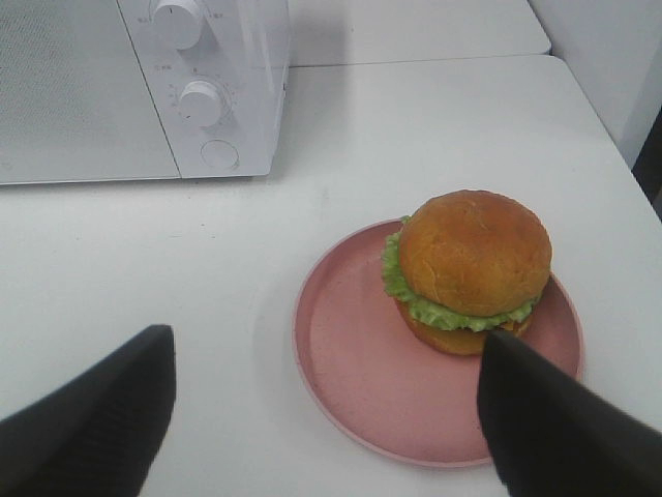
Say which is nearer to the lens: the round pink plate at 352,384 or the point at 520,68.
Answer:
round pink plate at 352,384
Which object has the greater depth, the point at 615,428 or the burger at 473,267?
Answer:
burger at 473,267
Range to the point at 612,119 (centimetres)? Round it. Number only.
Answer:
55
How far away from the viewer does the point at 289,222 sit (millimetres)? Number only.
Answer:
498
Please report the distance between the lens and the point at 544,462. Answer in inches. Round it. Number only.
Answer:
4
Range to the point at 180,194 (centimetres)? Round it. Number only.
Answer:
54
